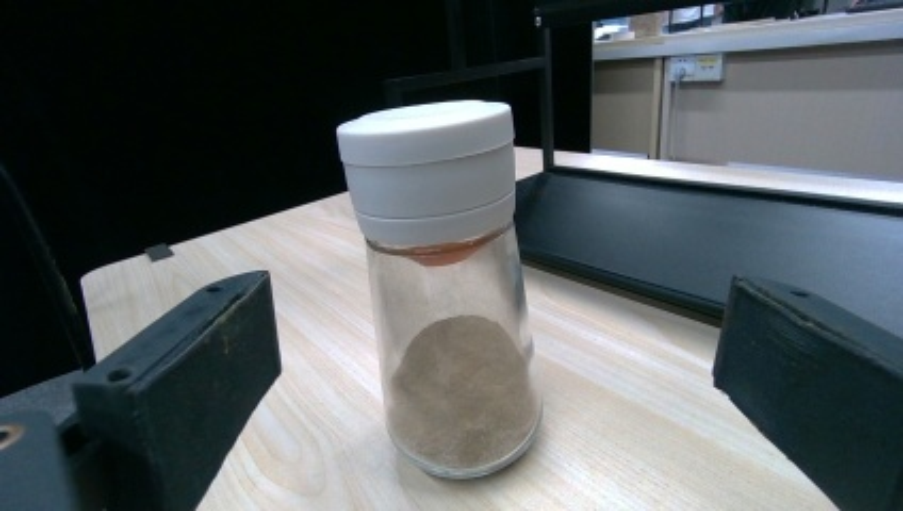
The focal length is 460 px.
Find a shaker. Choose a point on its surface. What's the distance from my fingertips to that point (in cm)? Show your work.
Where the fingertips would meet: pixel (487, 282), depth ≈ 11.2 cm
Shaker: pixel (452, 288), depth ≈ 15.4 cm
Ahead = object depth − fingertip depth = 15.4 − 11.2 = 4.2 cm
Right of the fingertips ≈ -0.8 cm
Down from the fingertips ≈ 0.4 cm
Straight-line distance = √(ahead² + right² + down²) = √(4.2² + (-0.8)² + 0.4²) = 4.3 cm
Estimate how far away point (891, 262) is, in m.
0.281
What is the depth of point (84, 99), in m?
1.027
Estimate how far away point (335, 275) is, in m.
0.384
